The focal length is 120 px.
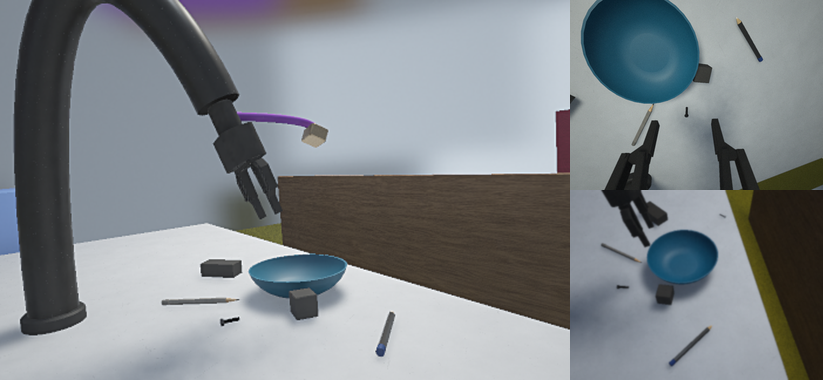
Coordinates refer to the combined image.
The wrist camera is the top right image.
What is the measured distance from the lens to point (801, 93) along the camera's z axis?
387 millimetres

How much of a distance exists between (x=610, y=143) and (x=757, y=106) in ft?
1.363

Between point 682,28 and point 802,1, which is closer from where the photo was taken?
point 682,28

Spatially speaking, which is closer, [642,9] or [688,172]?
[642,9]

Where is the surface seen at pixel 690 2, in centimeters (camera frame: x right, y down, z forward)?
(-1.1, -16.1, 20.7)

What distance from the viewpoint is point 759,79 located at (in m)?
0.318

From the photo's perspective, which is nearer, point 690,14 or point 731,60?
point 690,14

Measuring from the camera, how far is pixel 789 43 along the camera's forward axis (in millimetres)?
293

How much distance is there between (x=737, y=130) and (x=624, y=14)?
40.0cm

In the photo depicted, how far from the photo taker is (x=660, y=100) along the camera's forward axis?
0.752 feet

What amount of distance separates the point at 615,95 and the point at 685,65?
0.157 metres

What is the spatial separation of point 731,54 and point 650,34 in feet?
0.563

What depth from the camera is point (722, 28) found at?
0.783ft

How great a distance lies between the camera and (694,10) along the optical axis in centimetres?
21.3

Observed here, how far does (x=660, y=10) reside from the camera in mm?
182

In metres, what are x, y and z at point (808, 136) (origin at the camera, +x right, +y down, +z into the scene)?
(0.501, 0.189, 0.531)

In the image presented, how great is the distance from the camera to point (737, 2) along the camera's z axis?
224 millimetres
